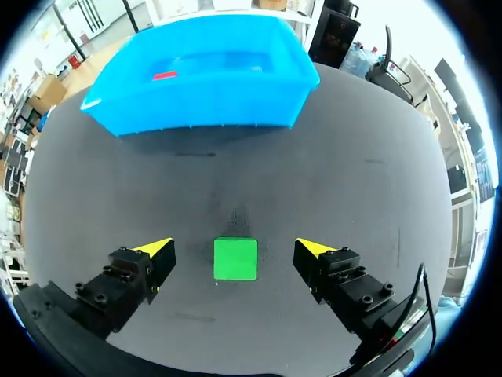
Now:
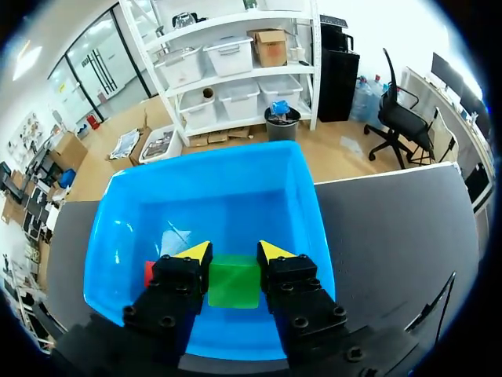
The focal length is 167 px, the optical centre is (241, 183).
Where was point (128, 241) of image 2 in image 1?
[131, 84]
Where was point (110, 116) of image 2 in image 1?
[91, 54]
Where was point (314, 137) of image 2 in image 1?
hidden
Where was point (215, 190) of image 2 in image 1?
[219, 45]
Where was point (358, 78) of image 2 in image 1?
[354, 42]
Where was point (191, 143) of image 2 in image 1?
hidden
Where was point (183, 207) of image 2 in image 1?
[189, 57]
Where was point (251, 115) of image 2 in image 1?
hidden
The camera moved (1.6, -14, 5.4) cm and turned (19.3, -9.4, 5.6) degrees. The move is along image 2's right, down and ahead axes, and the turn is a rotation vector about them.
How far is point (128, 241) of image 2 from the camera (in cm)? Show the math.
Same point in image 1: (131, 84)
Lens distortion: too large to triangulate
Estimated depth ≈ 17.7 cm
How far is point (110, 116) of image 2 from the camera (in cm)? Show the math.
Same point in image 1: (91, 54)
Lens distortion: too large to triangulate
Estimated depth ≈ 266.4 cm
